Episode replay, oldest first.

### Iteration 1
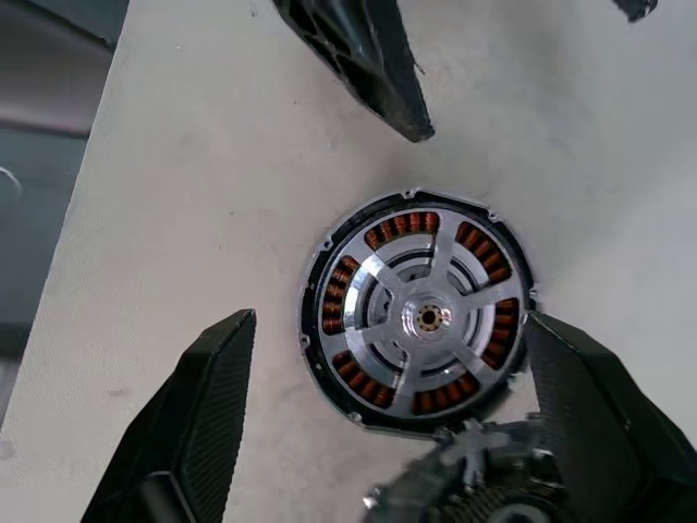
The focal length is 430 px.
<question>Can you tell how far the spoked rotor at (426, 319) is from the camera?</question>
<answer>About 15.6 cm.</answer>
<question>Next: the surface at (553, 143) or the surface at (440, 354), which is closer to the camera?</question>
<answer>The surface at (440, 354).</answer>
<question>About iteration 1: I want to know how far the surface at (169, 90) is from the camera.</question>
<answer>About 16.7 cm.</answer>

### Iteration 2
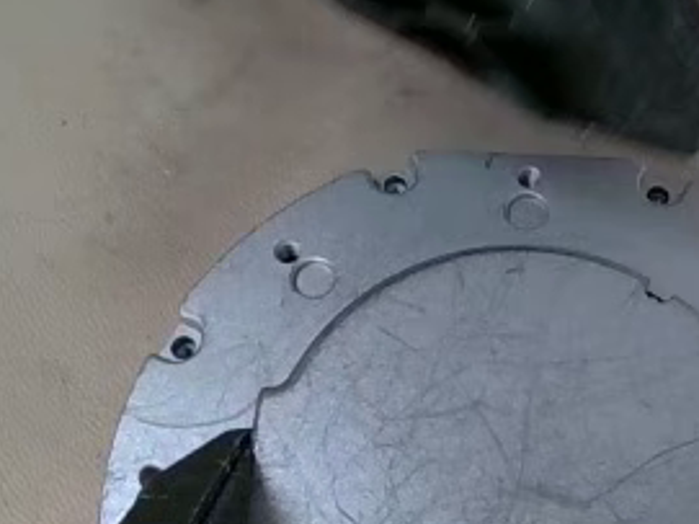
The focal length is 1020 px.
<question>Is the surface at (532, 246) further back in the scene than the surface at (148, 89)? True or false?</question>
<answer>False.</answer>

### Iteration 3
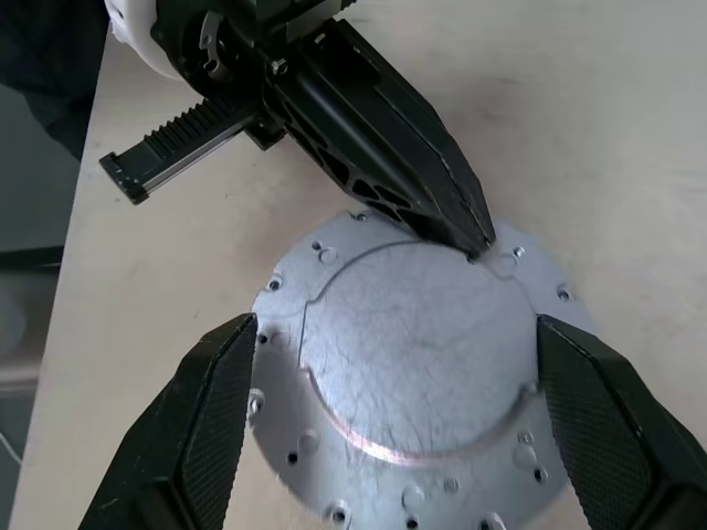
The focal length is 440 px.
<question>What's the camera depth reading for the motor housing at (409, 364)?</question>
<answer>About 9.9 cm.</answer>
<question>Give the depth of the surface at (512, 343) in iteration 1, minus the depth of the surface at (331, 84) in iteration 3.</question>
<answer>3.9 cm.</answer>

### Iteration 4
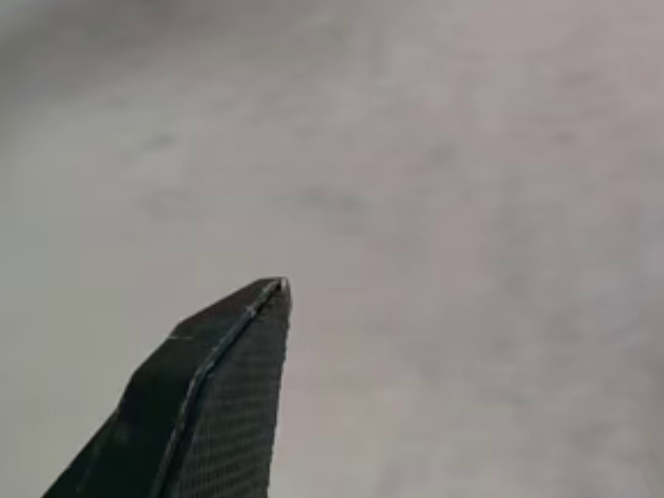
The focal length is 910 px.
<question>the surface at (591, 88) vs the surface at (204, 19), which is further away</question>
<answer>The surface at (204, 19).</answer>
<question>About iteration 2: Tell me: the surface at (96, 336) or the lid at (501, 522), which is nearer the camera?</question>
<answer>The lid at (501, 522).</answer>
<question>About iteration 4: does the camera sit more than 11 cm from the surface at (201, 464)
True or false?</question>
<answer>False.</answer>
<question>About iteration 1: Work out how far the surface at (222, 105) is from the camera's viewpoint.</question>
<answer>About 17.3 cm.</answer>
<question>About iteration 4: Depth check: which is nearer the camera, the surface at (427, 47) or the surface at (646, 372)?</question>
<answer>The surface at (646, 372).</answer>
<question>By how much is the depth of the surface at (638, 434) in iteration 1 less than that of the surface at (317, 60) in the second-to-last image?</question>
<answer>5.7 cm.</answer>
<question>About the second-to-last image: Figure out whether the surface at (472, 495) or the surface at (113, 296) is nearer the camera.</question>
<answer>The surface at (472, 495).</answer>
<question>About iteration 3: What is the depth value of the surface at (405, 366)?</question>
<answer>About 9.9 cm.</answer>
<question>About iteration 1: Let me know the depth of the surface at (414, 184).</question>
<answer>About 18.2 cm.</answer>
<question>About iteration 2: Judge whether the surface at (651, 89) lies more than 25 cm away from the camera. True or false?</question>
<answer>False.</answer>
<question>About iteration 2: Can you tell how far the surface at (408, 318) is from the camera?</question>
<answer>About 10.8 cm.</answer>
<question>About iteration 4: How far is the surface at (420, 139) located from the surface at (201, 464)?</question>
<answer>About 16.4 cm.</answer>
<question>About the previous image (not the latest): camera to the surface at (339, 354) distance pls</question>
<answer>About 10.1 cm.</answer>
